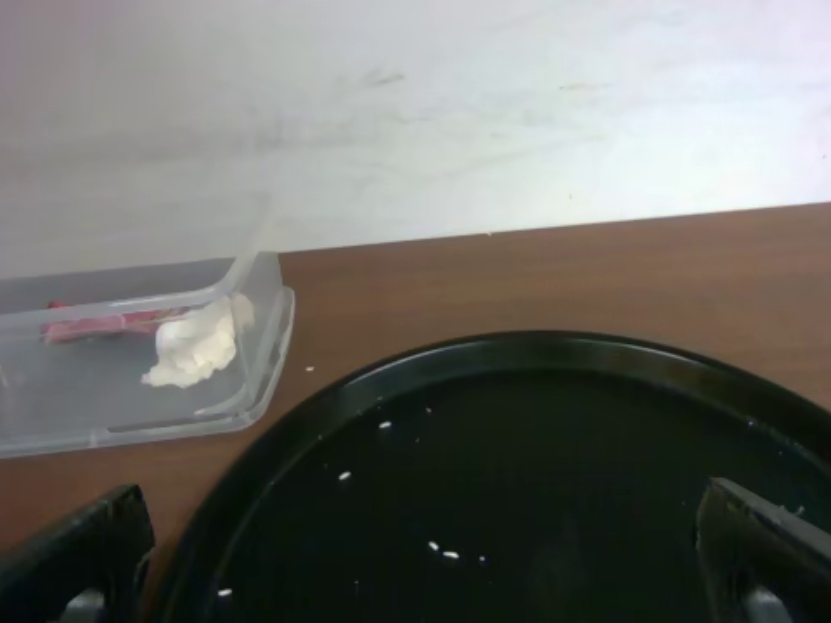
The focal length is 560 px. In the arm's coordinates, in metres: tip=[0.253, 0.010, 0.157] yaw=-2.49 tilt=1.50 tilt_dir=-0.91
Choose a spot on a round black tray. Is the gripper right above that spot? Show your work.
Round black tray: at (473, 487)
Spot straight below the gripper: below the picture
Offset right in the picture ≈ 0.010 m
Offset up in the picture ≈ 0.155 m
Picture right, in the arm's axes = (cos(yaw), sin(yaw)) = (cos(-2.49), sin(-2.49)) = (-0.795, -0.606)
Picture up, in the arm's axes = (-sin(yaw), cos(yaw)) = (0.606, -0.795)
Move = offset right × picture right + offset up × picture up = 0.010 × (-0.795, -0.606) + 0.155 × (0.606, -0.795) = (0.086, -0.129) m
Target = tip + move = (0.253, 0.010) + (0.086, -0.129) = (0.339, -0.119) m
Length of the move = √(0.086² + (-0.129)²) = 0.155 m
Lined up (within 0.02 m)? 0.155 ≥ 0.02, so no
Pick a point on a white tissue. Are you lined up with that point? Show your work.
White tissue: at (196, 345)
Spot straight below the gripper: below the picture
Offset right in the picture ≈ -0.187 m
Offset up in the picture ≈ 0.283 m
Picture right, in the arm's axes = (cos(yaw), sin(yaw)) = (cos(-2.49), sin(-2.49)) = (-0.795, -0.606)
Picture up, in the arm's axes = (-sin(yaw), cos(yaw)) = (0.606, -0.795)
Move = offset right × picture right + offset up × picture up = -0.187 × (-0.795, -0.606) + 0.283 × (0.606, -0.795) = (0.320, -0.112) m
Target = tip + move = (0.253, 0.010) + (0.320, -0.112) = (0.573, -0.102) m
Length of the move = √(0.320² + (-0.112)²) = 0.339 m
Lined up (within 0.02 m)? 0.339 ≥ 0.02, so no
